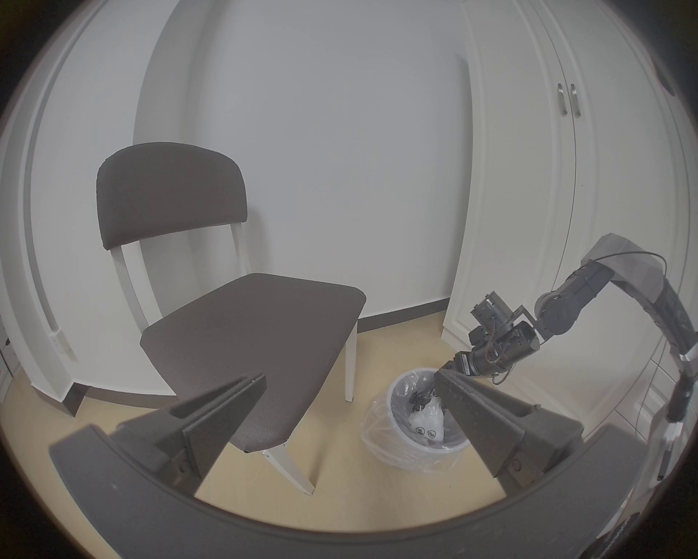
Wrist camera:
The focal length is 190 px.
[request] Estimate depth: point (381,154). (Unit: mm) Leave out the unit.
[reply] 674
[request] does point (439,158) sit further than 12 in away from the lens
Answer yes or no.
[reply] yes
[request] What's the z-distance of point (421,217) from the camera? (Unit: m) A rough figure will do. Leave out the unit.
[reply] 0.85
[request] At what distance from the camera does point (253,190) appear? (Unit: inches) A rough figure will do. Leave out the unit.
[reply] 23
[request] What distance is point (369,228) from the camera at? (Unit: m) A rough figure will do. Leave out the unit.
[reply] 0.78
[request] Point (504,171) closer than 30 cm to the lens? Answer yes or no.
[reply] no
